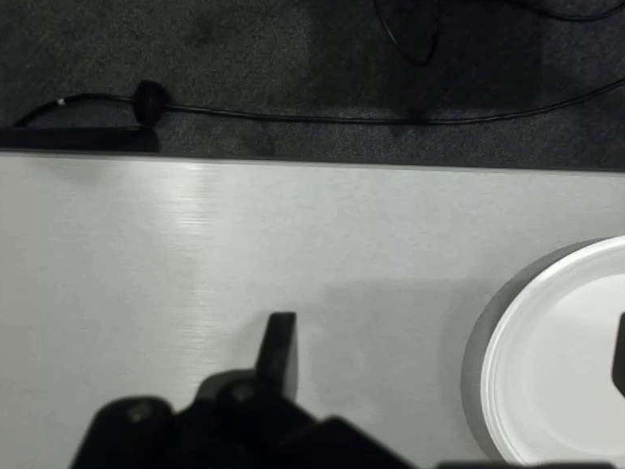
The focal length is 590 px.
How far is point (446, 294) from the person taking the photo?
44.1 cm

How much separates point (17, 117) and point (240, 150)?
0.441 metres

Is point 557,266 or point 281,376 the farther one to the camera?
point 557,266

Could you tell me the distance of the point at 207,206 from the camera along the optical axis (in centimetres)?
43.5

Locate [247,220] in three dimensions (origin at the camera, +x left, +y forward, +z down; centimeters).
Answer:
(4.7, 43.5, -1.0)

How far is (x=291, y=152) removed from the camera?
1.182m

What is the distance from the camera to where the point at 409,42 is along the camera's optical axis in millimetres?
1130

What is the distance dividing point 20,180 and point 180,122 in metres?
0.771

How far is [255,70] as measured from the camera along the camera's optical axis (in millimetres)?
1156

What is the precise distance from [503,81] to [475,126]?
0.320ft

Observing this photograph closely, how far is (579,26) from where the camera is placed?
1107mm

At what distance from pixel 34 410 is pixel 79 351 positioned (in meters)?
0.065

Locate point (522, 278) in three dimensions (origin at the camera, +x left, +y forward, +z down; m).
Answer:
(-0.157, 0.432, 0.033)

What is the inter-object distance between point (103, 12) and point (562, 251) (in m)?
1.023

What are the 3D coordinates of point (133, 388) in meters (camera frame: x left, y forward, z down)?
(0.141, 0.470, 0.123)

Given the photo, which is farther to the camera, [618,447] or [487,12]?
[487,12]

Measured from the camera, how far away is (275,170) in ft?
1.396

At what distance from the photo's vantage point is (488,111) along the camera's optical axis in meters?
1.145

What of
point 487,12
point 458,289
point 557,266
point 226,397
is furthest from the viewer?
point 487,12

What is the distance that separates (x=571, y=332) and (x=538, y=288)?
61 mm

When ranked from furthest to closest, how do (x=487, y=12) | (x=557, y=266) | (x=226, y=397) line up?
(x=487, y=12) > (x=557, y=266) > (x=226, y=397)

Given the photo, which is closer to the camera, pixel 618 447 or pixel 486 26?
pixel 618 447

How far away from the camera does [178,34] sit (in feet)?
3.782
